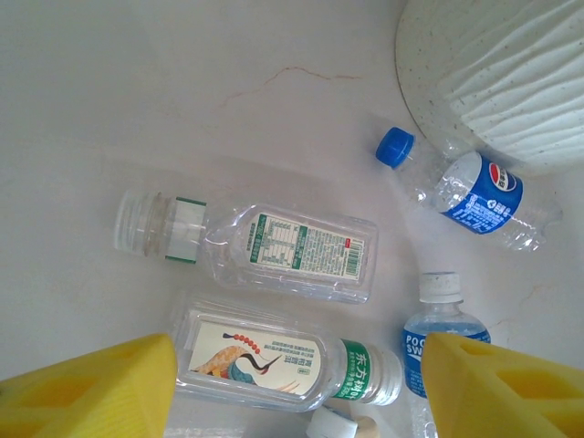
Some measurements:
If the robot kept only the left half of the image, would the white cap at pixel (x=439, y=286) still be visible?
No.

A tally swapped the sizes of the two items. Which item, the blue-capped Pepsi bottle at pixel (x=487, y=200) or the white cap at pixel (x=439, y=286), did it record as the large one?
The white cap.

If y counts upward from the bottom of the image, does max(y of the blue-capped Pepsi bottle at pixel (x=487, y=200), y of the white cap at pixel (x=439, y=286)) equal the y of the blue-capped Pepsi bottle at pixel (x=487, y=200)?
Yes.

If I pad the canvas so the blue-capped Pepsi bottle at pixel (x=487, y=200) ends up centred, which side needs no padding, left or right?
Left.

